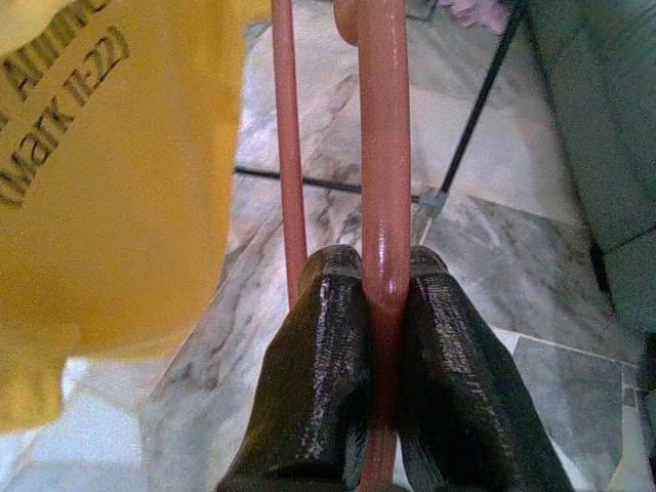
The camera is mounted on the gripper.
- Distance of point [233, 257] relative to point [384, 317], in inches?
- Roughly 30.9 inches.
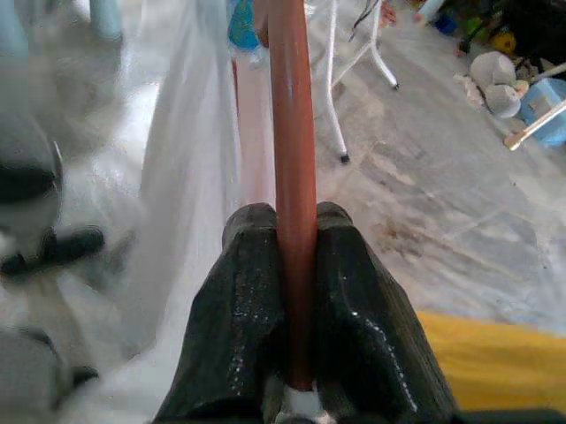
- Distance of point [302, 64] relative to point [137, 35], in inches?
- Roughly 50.1 inches.
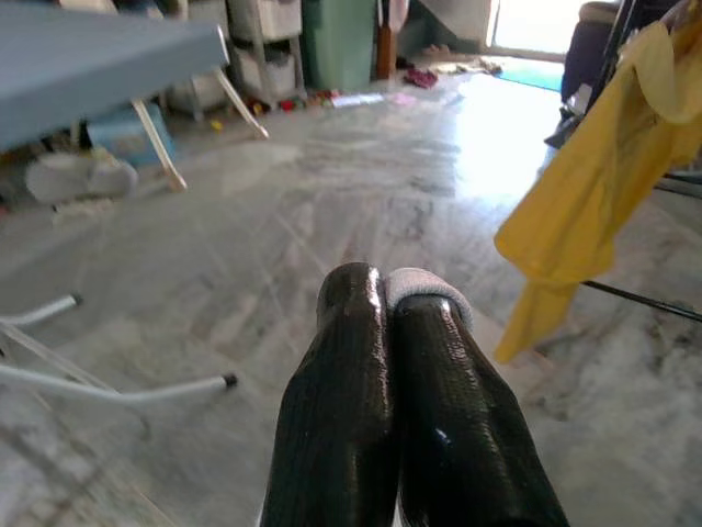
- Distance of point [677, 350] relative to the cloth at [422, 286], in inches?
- Roughly 49.7 inches.
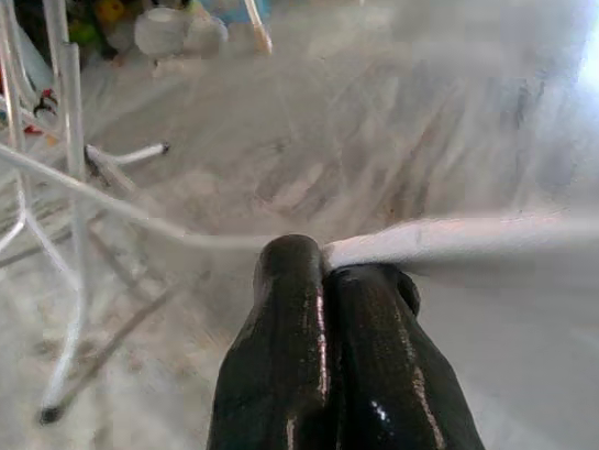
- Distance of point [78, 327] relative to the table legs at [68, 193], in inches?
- Roughly 11.4 inches.
